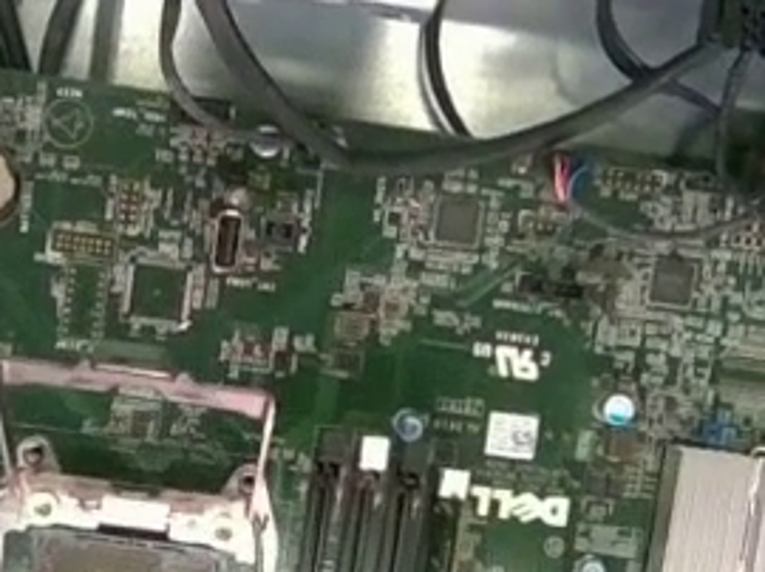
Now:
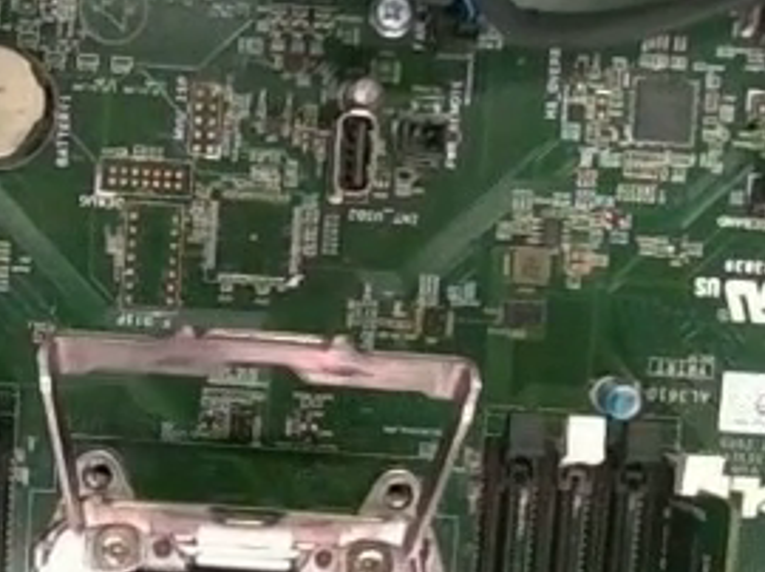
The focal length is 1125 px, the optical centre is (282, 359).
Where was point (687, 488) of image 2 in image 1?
[444, 492]
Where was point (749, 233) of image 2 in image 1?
[515, 313]
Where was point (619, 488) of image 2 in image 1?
[400, 490]
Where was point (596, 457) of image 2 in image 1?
[382, 466]
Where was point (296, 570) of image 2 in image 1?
[169, 532]
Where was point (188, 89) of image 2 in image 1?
[117, 183]
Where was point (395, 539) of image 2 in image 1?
[239, 514]
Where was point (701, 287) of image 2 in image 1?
[477, 349]
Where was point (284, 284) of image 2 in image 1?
[177, 327]
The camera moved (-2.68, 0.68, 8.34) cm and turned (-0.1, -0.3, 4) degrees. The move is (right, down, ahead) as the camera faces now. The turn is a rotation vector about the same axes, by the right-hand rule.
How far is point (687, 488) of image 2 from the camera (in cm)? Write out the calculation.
In image 1: (444, 492)
Lens distortion: small
Corrected for the turn = (444, 492) rotated by (0.1, 0.3, -4) degrees = (459, 478)
Parallax in x = 459 − 687 = -228 px
Pixels from centre = 459 − 282 = 177 px
Depth = (focal length × move right − pixels from centre × move ahead) ÷ parallax = (1125 × (-2.68) − 177 × 8.34) ÷ (-228) = (-3015 − 1476.18) ÷ (-228) = -4491.18 ÷ (-228) = 19.7 cm
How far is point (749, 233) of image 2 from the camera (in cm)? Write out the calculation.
In image 1: (515, 313)
Lens distortion: small
Corrected for the turn = (515, 313) rotated by (0.1, 0.3, -4) degrees = (517, 295)
Parallax in x = 517 − 749 = -232 px
Pixels from centre = 517 − 282 = 235 px
Depth = (focal length × move right − pixels from centre × move ahead) ÷ parallax = (1125 × (-2.68) − 235 × 8.34) ÷ (-232) = (-3015 − 1959.9) ÷ (-232) = -4974.9 ÷ (-232) = 21.4 cm
